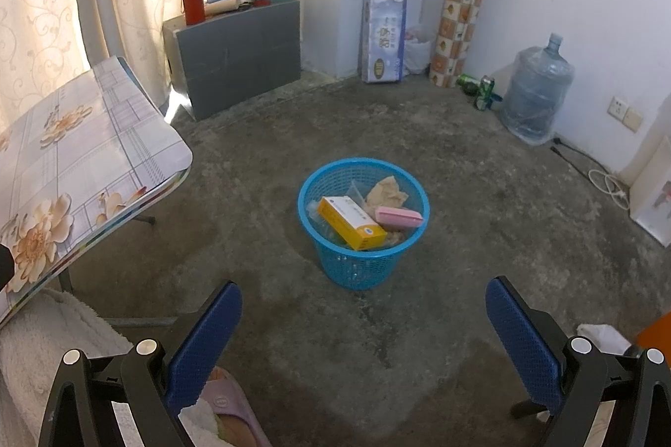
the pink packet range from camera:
53.6 centimetres
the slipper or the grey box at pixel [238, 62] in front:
the slipper
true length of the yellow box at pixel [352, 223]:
12.9 centimetres
